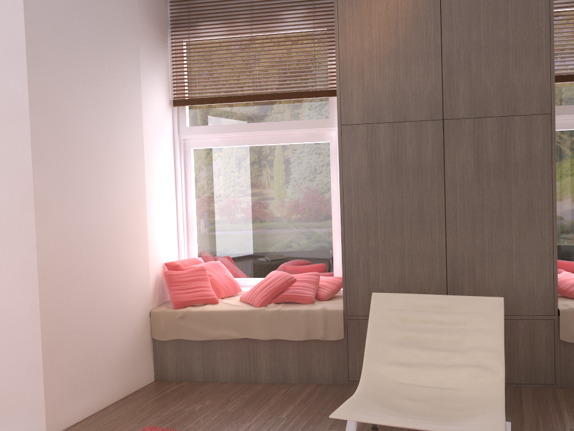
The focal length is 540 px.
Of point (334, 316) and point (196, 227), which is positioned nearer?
point (334, 316)

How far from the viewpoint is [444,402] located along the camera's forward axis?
8.42ft

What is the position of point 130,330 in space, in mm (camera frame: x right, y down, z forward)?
(-1083, 800, 3727)

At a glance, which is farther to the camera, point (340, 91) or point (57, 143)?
point (340, 91)

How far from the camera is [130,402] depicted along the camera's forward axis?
3.55 meters

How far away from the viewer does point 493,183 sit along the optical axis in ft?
11.6

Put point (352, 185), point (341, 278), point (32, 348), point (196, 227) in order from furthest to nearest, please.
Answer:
point (196, 227) > point (341, 278) > point (352, 185) > point (32, 348)

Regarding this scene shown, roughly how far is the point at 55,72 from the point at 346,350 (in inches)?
101

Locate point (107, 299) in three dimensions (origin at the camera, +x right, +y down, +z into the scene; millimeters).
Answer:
(-1174, 548, 3515)

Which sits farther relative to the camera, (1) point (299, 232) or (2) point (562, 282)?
(1) point (299, 232)

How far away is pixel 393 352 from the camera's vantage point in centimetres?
282

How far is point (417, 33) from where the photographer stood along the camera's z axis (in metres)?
3.58

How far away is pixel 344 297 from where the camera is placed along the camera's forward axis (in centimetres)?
371

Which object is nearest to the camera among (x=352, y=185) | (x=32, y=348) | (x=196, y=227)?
(x=32, y=348)

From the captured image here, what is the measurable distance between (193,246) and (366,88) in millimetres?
2005

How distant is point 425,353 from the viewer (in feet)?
9.08

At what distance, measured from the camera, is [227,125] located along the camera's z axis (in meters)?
4.46

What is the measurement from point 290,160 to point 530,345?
2.27 metres

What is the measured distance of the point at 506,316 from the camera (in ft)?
11.6

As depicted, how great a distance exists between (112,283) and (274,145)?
1.74 m

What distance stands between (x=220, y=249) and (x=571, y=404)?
2808mm

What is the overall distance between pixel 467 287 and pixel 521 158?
919 millimetres

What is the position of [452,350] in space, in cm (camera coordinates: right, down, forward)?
(85, 69, 274)
